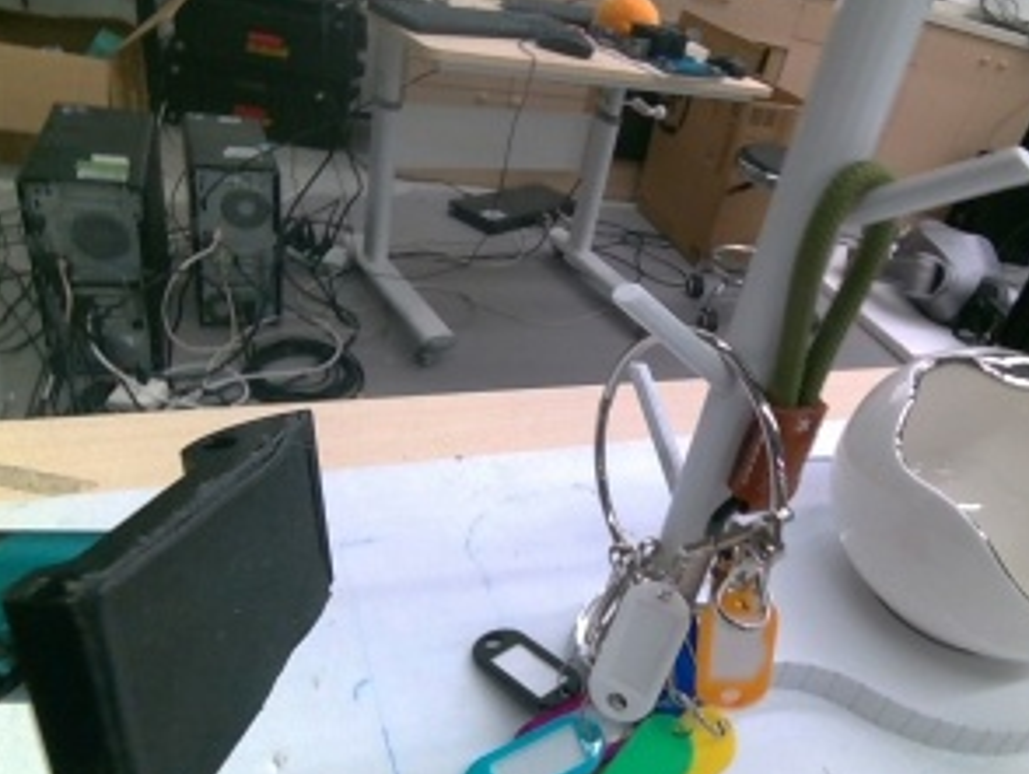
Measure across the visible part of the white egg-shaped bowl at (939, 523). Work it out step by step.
Actual size ≈ 12.2 cm
Opposite edges: (953, 646), (979, 349)
Size in the image = √((979 − 953)² + (646 − 349)²) = 298 px
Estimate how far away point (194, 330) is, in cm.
151.1
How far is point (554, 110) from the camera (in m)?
1.90
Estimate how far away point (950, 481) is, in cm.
36.8
